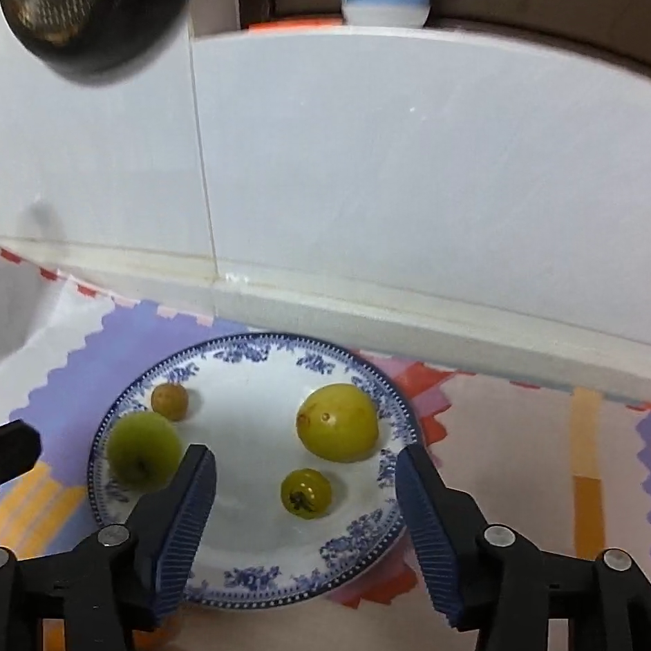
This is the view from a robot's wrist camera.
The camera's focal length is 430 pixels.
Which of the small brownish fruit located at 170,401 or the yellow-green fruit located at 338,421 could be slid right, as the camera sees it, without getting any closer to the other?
the yellow-green fruit
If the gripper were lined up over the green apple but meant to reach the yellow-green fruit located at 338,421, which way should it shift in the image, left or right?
right
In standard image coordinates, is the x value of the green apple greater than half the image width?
no
